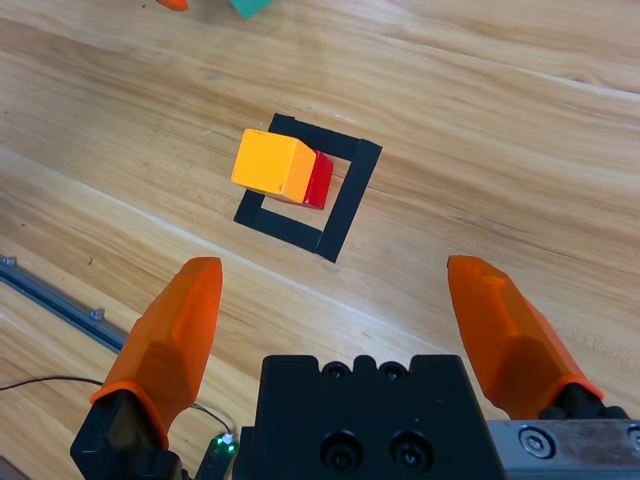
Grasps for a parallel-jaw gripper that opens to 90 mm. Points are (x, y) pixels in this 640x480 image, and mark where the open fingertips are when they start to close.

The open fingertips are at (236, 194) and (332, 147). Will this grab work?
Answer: Yes

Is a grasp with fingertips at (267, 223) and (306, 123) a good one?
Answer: Yes

